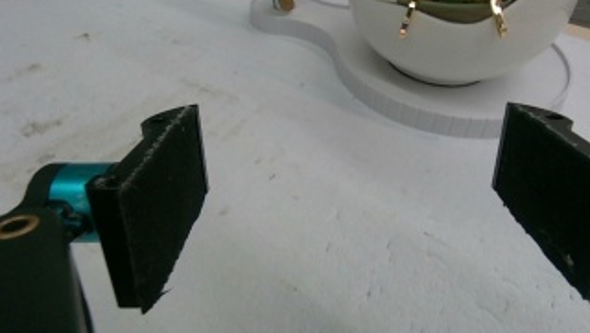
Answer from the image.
estimated depth of pixel 552,146 (cm) = 9
depth to pixel 537,68 (cm) = 27
pixel 303,291 distance from lens (cm) = 17
far object pixel 301,92 vs pixel 342,254 = pixel 301,92
estimated 3D distance, pixel 345,306 to pixel 537,68 (cm) = 22
d(pixel 342,254, pixel 552,146) (cm) = 11
sensor-to-pixel 345,306 distance (cm) = 17
